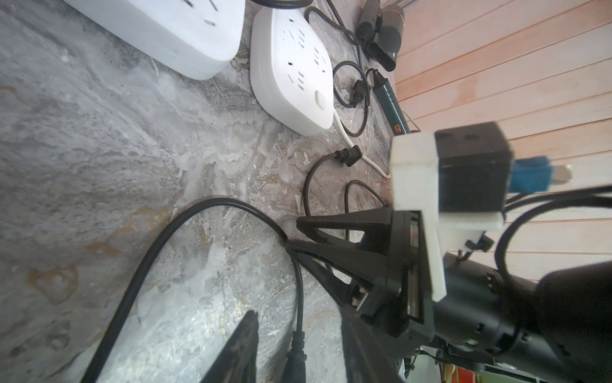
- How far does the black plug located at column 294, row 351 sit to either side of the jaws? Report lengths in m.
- 0.005 m to the left
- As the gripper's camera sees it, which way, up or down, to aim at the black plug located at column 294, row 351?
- down
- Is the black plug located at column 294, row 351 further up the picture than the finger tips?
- no
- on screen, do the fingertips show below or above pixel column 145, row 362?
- above
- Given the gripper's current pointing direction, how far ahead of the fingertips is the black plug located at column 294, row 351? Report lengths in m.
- 0.043 m
